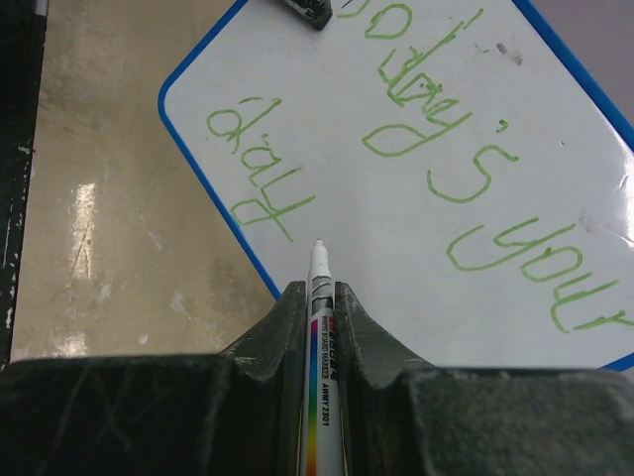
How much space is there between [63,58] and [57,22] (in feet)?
0.158

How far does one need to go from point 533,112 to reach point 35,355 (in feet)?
1.410

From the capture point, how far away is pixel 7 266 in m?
0.357

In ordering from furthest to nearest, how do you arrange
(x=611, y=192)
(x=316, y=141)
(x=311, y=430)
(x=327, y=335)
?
(x=316, y=141)
(x=611, y=192)
(x=327, y=335)
(x=311, y=430)

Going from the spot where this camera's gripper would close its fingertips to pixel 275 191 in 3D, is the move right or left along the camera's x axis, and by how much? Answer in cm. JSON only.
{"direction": "left", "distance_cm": 3.0}

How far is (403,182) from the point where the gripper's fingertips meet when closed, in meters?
0.098

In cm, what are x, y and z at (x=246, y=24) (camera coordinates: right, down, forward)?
(-5.0, -13.8, 24.3)

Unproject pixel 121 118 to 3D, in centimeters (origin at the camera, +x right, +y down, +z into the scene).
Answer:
(-22.9, -14.2, 43.5)

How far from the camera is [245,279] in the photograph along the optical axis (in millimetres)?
432

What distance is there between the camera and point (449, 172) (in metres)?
0.209

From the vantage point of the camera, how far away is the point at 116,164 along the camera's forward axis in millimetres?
419

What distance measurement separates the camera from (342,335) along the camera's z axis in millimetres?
103

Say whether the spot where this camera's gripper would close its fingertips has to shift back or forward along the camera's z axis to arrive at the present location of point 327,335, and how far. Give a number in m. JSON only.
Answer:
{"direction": "back", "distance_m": 0.032}

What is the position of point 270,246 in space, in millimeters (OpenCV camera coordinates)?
(-35, 1, 256)

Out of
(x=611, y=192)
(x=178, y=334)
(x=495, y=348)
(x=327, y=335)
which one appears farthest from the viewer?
(x=178, y=334)

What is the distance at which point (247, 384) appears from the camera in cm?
3.2

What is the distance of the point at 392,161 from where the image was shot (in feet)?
0.721

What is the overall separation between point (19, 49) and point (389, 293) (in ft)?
1.538

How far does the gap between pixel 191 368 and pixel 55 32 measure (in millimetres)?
560

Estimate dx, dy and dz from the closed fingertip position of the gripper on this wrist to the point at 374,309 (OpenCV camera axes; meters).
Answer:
(0.031, 0.021, 0.082)

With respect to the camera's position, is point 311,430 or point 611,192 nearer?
point 311,430

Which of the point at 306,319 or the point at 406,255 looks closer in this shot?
the point at 306,319

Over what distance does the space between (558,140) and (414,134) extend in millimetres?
72

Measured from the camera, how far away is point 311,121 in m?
0.237

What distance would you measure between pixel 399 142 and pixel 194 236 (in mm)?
280

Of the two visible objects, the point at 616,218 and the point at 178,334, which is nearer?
the point at 616,218

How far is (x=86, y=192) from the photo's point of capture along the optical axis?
40.1cm
